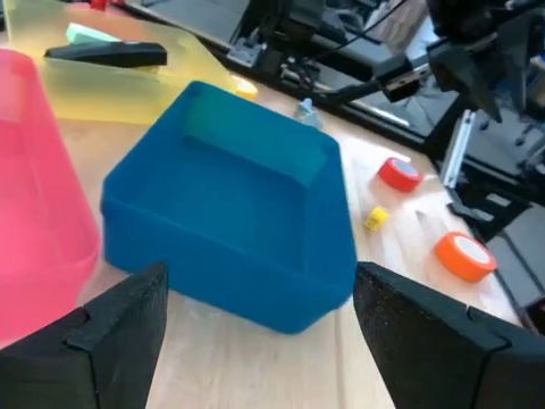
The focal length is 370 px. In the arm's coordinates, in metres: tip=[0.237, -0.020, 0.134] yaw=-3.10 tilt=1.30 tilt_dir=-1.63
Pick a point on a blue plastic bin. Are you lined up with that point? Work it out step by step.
Blue plastic bin: pixel (225, 203)
Where the gripper would land if lowered straight down: below the picture
Gap right in the picture: about 0.042 m
Gap up in the picture: about 0.232 m
Picture right, in the arm's axes = (cos(yaw), sin(yaw)) = (cos(-3.10), sin(-3.10)) = (-0.999, -0.042)
Picture up, in the arm's axes = (-sin(yaw), cos(yaw)) = (0.042, -0.999)
Move = gap right * picture right + gap up * picture up = 0.042 * (-0.999, -0.042) + 0.232 * (0.042, -0.999) = (-0.032, -0.234) m
Target = tip + move = (0.237, -0.020) + (-0.032, -0.234) = (0.205, -0.254) m
Distance to move = sqrt((-0.032)^2 + (-0.234)^2) = 0.236 m
Lined up (within 0.02 m)? 0.236 >= 0.02, so no
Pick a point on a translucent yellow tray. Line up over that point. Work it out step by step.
Translucent yellow tray: pixel (97, 92)
Where the gripper would land if lowered straight down: below the picture
Gap right in the picture: about -0.118 m
Gap up in the picture: about 0.308 m
Picture right, in the arm's axes = (cos(yaw), sin(yaw)) = (cos(-3.10), sin(-3.10)) = (-0.999, -0.042)
Picture up, in the arm's axes = (-sin(yaw), cos(yaw)) = (0.042, -0.999)
Move = gap right * picture right + gap up * picture up = -0.118 * (-0.999, -0.042) + 0.308 * (0.042, -0.999) = (0.131, -0.303) m
Target = tip + move = (0.237, -0.020) + (0.131, -0.303) = (0.368, -0.323) m
Distance to move = sqrt(0.131^2 + (-0.303)^2) = 0.330 m
Lined up before the move (within 0.02 m)? 0.330 >= 0.02, so no
